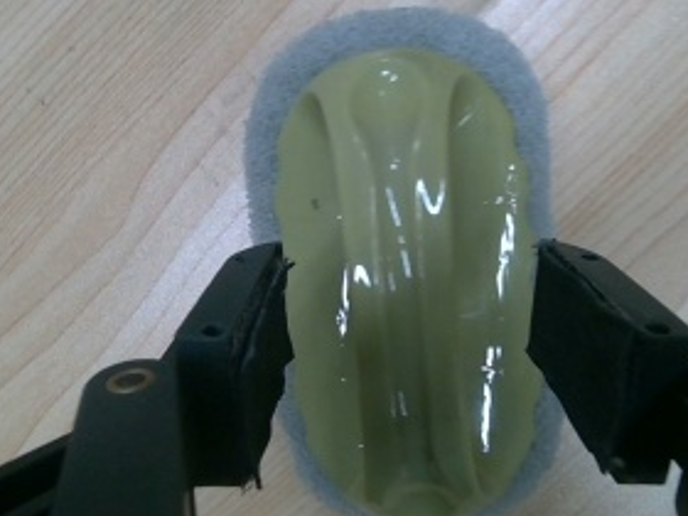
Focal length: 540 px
[INFO] pixel (104, 114) range from camera: 163 millimeters
[INFO] pixel (426, 514) or pixel (38, 126) farther away: pixel (38, 126)
[INFO] pixel (124, 133) distance from viewpoint: 163 millimeters
[INFO] viewer distance to pixel (187, 244): 163 millimeters
[INFO] estimated 3D distance, pixel (124, 133) to pixel (38, 126): 28 millimeters
[INFO] pixel (615, 70) ↔ pixel (104, 114) distance: 150 millimeters
